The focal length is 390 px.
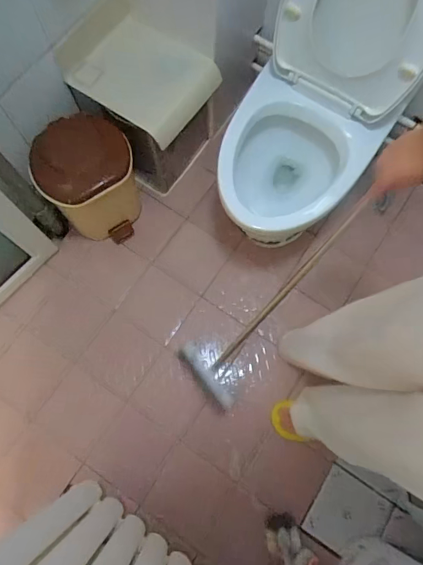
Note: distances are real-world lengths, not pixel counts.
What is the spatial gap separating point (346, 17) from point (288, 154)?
34.8cm

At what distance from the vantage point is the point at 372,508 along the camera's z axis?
1046 millimetres

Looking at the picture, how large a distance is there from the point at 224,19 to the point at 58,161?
2.301 feet

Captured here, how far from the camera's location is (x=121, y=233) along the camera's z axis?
50.18 inches

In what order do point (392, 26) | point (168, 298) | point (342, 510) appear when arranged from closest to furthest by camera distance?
point (392, 26)
point (342, 510)
point (168, 298)

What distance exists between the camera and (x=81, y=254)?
1.240 metres

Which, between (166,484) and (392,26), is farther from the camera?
(166,484)

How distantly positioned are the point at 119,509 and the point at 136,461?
0.180 meters

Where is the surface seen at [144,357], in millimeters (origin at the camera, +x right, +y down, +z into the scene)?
(-217, 240, 1253)

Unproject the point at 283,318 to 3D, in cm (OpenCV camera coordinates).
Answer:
(23.3, 11.5, 125.4)

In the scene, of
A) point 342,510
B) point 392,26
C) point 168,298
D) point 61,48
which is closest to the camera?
point 392,26

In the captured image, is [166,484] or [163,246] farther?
[163,246]

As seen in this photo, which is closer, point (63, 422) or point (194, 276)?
point (63, 422)

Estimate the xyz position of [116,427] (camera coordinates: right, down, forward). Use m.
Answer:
(-0.281, 0.429, 1.150)

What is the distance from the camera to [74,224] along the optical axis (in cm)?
120.6

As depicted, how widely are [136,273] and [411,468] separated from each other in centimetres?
93.4

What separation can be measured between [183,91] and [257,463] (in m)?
1.061

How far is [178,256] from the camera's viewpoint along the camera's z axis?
1.287 meters

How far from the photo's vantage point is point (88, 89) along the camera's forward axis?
3.338 ft

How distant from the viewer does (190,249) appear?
1287 millimetres

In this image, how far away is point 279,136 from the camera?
1081mm

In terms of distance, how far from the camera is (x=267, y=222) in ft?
3.092

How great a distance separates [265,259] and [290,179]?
0.266m
